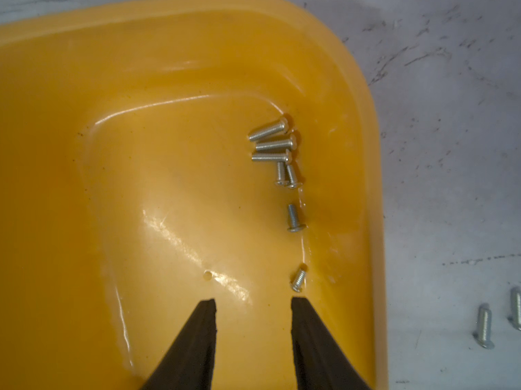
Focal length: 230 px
What's the image-vertical offset of the shallow bright yellow plastic tub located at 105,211 from the gripper's line in the wrist camera?
=> Up by 0.006 m
how much to nudge the hand left or right for the shallow bright yellow plastic tub
=> Left by 0.094 m
Alignment to the tiny silvery-grey metal screw located at 281,126, two components please: lateral and vertical.
=> Right by 0.016 m; up by 0.055 m
